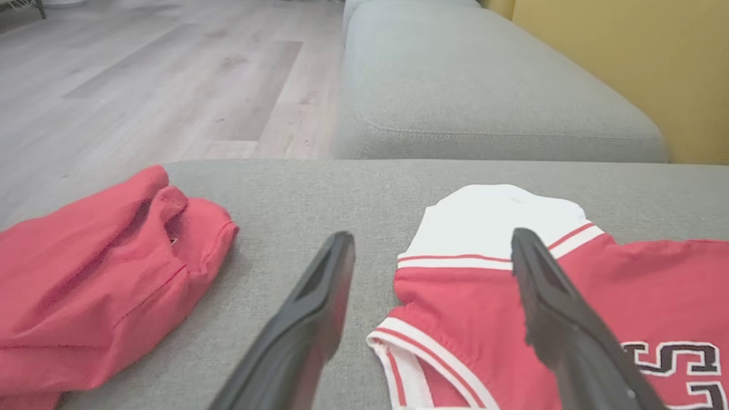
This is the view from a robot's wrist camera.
Could you estimate how far the spot at pixel (283, 393) is from the camera? A rough figure will do. Answer in a sentence. The camera is 67 millimetres from the spot at pixel (283, 393).
Does the camera see the spot at pixel (534, 4) from a shorter distance than the spot at pixel (499, 45)? Answer yes or no. no
How far are the spot at pixel (640, 350) and the spot at pixel (283, 393) from each other? A rough figure will do. Answer in a sentence. They're about 243 millimetres apart.
What's the distance from my viewpoint to the spot at pixel (226, 26)? A rough figure will do. Tell me briefly. About 2517 millimetres from the camera.
Find the distance between the spot at pixel (423, 369) and the camera. A rough figure will do. Tell me briefly. Somewhere near 225 millimetres.
What's the distance between the spot at pixel (499, 45) and the spot at pixel (226, 26)? A rough figure will do. Answer in a sentence. They're about 2054 millimetres apart.
